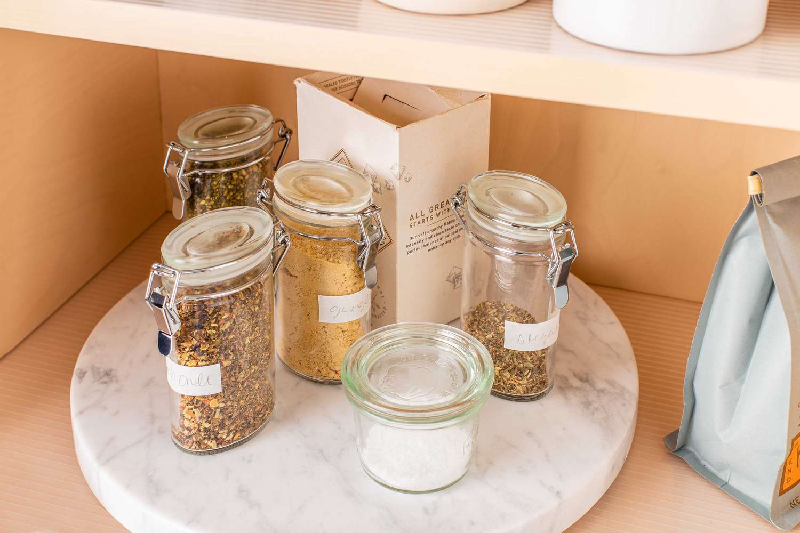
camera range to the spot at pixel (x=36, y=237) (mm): 718
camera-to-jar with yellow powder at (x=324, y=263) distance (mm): 645
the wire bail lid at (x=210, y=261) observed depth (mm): 588
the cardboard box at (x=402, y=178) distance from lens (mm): 657
